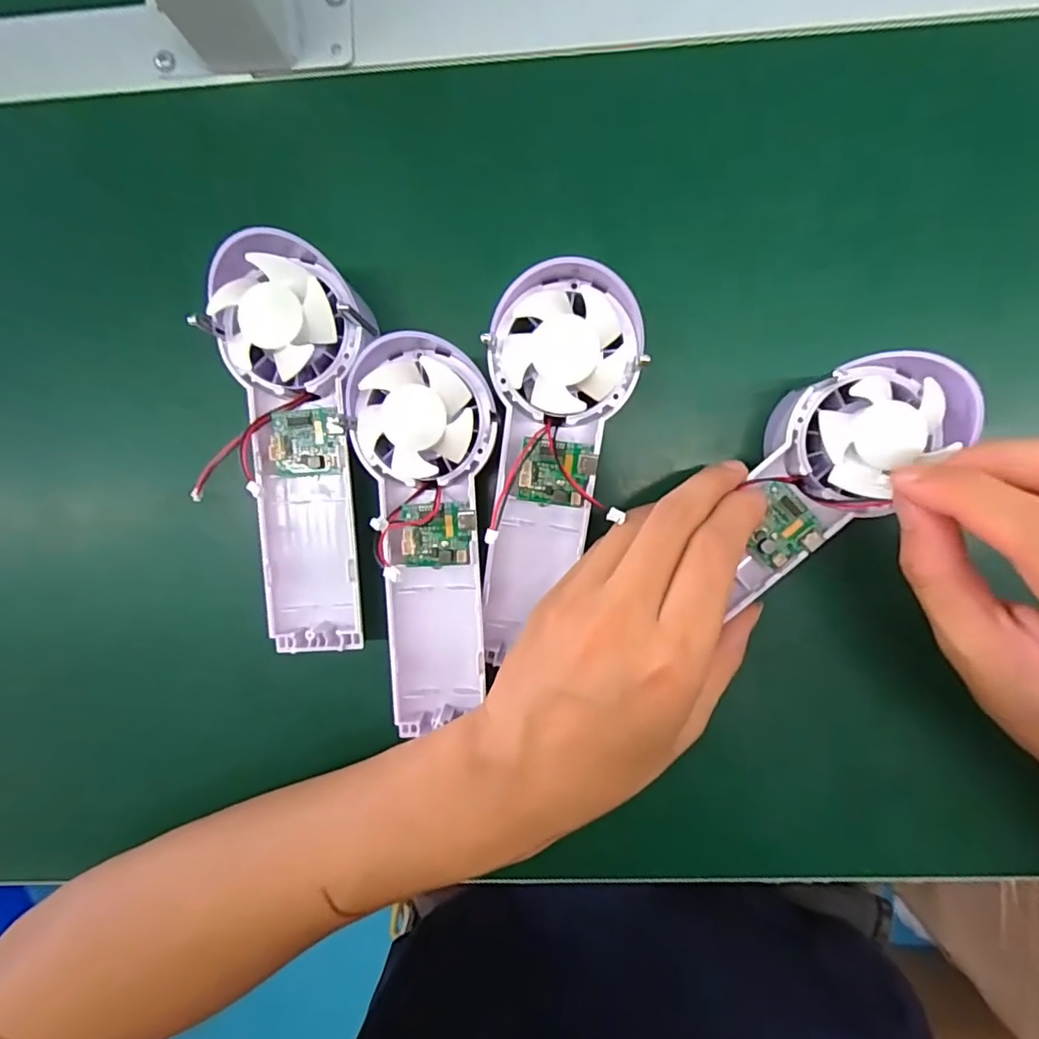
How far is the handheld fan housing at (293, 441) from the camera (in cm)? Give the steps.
Endpoints: (282, 229), (282, 652)
Real size ≈ 18.5 cm
Apparent size = 652 - 229 = 423 px
Focal length ≈ 550 px
Depth = focal length * real size / apparent size = 550 * 18.5 / 423 = 24.1 cm
